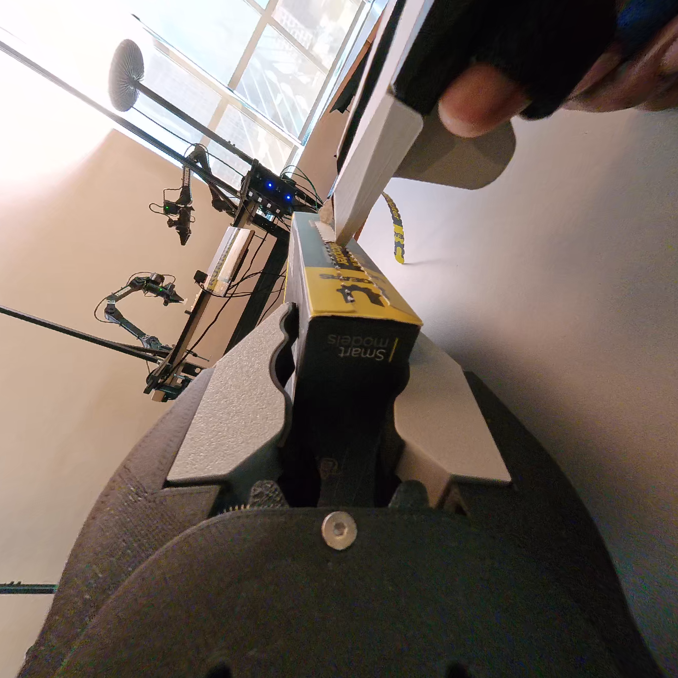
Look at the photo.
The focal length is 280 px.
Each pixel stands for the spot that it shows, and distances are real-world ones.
Input: What's the as-the-crow-flies distance from the spot at x=304, y=109 to the spot at x=284, y=43?
Output: I get 20.6 inches.
Input: Which is at less depth: the spot at x=82, y=596 or the spot at x=637, y=15?
Output: The spot at x=82, y=596, it seems.
Input: So how far away from us is the spot at x=410, y=426 in this picture?
Output: Roughly 2.9 inches.
Input: Which is further into the scene, the spot at x=304, y=109 or the spot at x=400, y=406?
Output: The spot at x=304, y=109 is the farther one.
Input: Depth estimate for the spot at x=284, y=43, please.
Output: Around 97.4 inches.
Input: Range to the spot at x=520, y=345?
Output: Looks like 5.3 inches.
Input: The spot at x=400, y=406 from the spot at x=82, y=596, distance?
Output: roughly 2.8 inches
